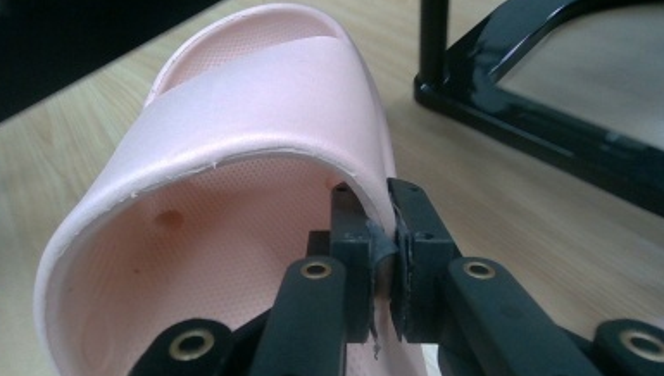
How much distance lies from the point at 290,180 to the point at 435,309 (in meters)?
0.110

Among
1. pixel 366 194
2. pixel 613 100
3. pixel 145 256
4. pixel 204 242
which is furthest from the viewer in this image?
pixel 613 100

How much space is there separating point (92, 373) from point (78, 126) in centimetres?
26.8

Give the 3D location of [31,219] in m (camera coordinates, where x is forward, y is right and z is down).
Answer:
(0.246, -0.194, 0.021)

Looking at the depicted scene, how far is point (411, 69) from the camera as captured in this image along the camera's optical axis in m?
0.264

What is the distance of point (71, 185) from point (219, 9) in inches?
8.64

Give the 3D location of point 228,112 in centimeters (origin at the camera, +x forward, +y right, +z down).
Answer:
(8.7, -2.4, -1.7)

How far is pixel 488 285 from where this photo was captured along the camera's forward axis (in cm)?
6.4

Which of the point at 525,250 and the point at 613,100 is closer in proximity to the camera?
the point at 525,250

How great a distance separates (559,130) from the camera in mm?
194

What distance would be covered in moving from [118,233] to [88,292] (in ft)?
0.052

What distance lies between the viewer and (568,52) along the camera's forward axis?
24.3 centimetres

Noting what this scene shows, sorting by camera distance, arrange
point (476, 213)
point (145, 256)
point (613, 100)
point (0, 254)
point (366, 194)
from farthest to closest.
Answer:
point (0, 254) > point (613, 100) > point (476, 213) > point (145, 256) > point (366, 194)

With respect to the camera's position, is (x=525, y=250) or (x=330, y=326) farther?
(x=525, y=250)

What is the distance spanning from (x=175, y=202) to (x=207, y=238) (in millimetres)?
23

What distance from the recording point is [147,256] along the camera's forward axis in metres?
0.121

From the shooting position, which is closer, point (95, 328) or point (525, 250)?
point (95, 328)

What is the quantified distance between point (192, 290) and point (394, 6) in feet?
0.941

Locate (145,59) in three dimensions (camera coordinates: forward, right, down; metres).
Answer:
(0.344, -0.169, -0.117)

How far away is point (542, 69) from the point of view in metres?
0.238

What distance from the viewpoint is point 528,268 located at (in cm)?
16.5

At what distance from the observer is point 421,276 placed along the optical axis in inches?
2.92

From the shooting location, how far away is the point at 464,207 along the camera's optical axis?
0.622ft
